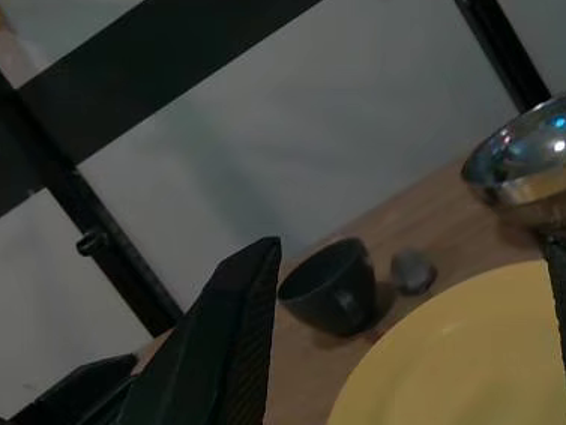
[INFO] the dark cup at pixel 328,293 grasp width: 8.1 cm
